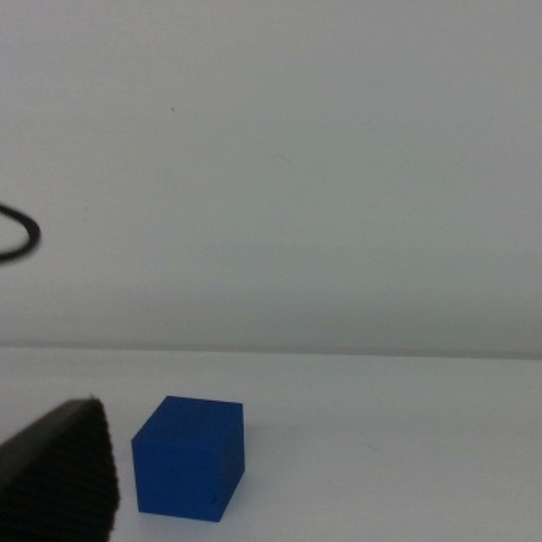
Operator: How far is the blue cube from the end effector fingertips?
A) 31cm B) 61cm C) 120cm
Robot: A) 31cm
